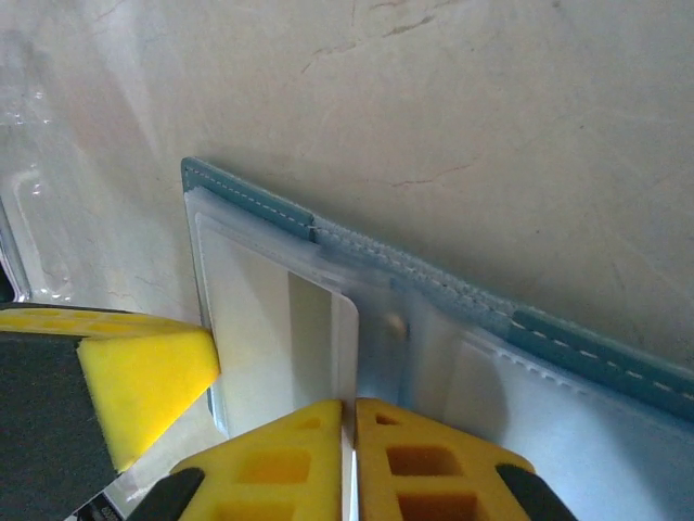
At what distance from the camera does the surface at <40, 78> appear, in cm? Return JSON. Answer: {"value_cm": 18.9}
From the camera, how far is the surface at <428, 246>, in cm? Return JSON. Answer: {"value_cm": 8.4}
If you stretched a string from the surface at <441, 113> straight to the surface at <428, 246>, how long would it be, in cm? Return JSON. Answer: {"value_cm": 2.5}
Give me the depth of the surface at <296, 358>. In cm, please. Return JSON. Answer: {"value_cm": 10.3}
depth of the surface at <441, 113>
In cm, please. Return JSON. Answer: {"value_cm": 7.4}
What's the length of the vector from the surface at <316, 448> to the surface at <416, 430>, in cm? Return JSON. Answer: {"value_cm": 1.8}
